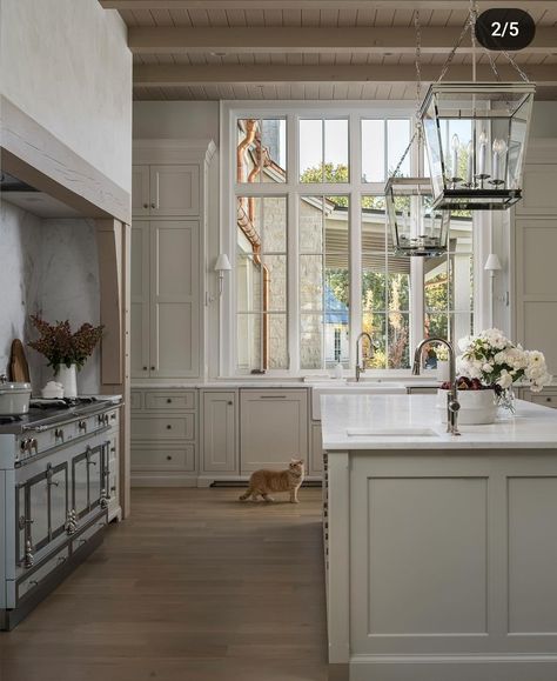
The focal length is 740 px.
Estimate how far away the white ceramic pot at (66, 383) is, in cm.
491.0
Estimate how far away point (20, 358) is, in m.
4.770
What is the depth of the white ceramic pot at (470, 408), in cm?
344.1
